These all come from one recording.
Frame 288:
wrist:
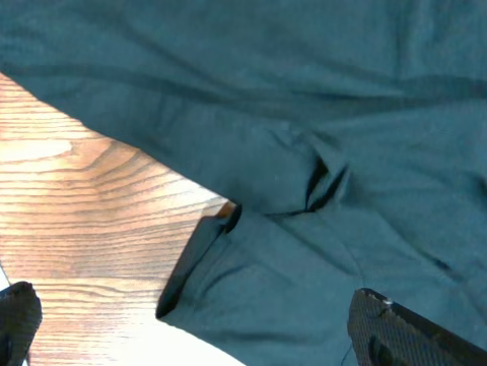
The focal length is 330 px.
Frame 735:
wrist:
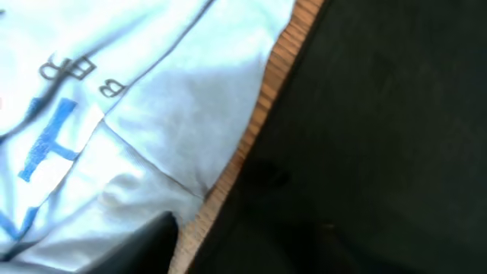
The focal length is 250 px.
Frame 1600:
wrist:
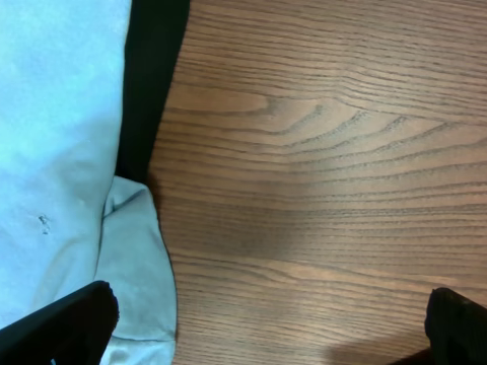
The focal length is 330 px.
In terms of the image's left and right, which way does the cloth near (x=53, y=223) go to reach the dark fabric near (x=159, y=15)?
right

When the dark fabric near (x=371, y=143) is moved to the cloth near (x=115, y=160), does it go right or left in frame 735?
left

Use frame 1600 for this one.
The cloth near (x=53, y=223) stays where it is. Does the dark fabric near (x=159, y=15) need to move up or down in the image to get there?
down

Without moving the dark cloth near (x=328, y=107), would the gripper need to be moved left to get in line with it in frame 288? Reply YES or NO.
NO.

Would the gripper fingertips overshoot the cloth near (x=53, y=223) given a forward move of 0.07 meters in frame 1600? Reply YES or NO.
NO.

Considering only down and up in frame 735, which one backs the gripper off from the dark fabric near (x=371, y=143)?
down

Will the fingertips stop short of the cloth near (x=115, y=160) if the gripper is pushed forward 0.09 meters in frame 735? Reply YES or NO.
NO.

